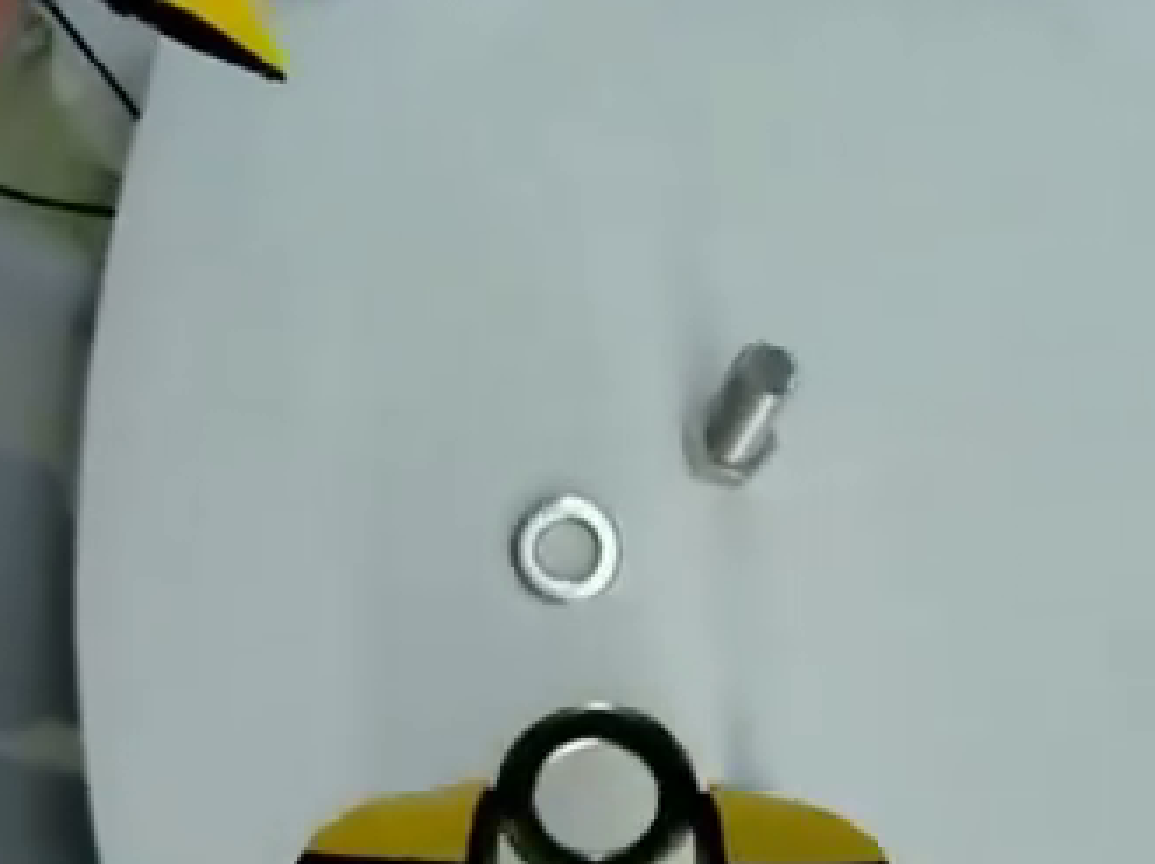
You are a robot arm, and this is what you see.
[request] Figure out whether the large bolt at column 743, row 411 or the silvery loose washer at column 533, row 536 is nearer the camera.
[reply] The large bolt
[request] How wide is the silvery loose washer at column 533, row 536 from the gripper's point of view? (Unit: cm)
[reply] 3.7 cm
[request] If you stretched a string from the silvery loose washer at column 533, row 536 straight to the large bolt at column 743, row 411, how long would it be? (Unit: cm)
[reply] 8.4 cm
